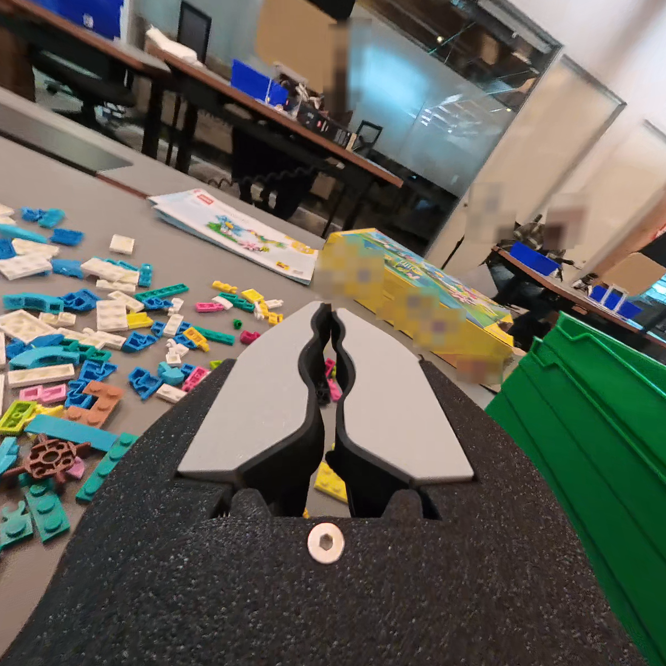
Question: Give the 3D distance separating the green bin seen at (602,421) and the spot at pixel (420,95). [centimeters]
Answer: Straight line: 395.8 centimeters.

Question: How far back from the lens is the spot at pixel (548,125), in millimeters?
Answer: The depth is 3315 millimeters.

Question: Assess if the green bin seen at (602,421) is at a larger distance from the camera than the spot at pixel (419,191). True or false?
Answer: false

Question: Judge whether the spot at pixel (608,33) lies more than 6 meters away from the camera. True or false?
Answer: false

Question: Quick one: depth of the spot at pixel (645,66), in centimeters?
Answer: Around 302.2 centimeters.

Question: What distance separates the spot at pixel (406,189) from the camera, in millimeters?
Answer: 3650 millimeters, roughly.

